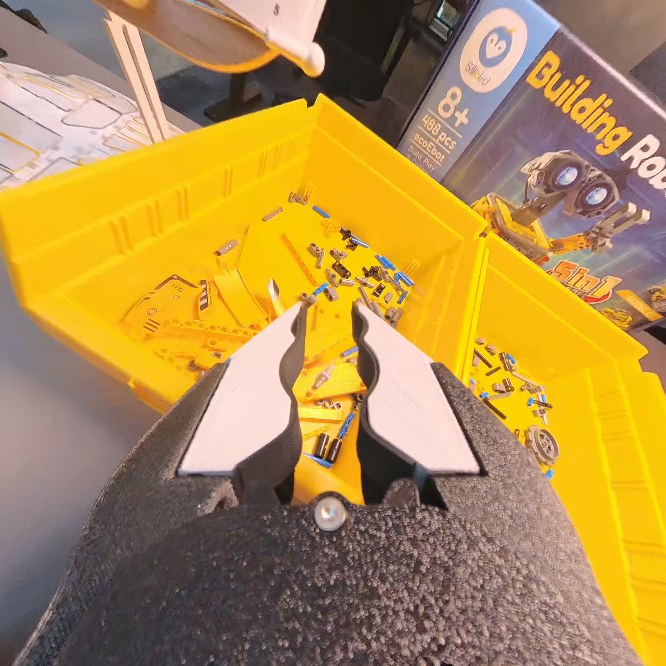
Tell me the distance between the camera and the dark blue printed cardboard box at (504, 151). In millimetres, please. 251 millimeters
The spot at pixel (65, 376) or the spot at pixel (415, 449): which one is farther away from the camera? the spot at pixel (65, 376)
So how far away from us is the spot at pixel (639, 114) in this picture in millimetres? 201 millimeters
